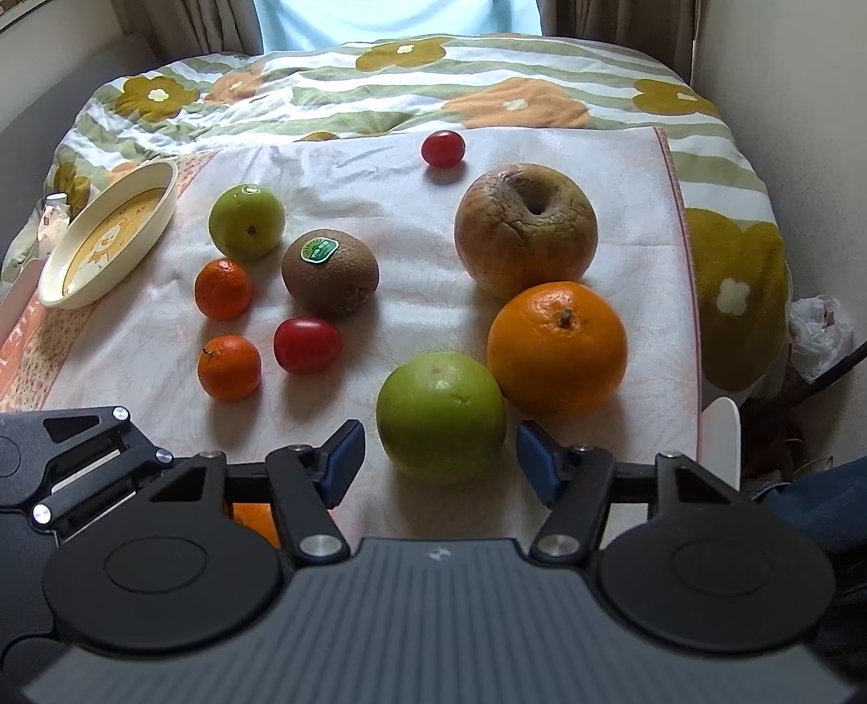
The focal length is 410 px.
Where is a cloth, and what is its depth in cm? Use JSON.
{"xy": [140, 343], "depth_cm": 23.3}
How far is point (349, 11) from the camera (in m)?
1.166
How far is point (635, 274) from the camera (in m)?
0.208
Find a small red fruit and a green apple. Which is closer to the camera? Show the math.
Small red fruit: pixel (308, 345), depth ≈ 19.3 cm
Green apple: pixel (440, 409), depth ≈ 12.3 cm
Compare the depths: 12.3 < 19.3
Answer: green apple
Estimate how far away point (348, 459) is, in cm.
11.3
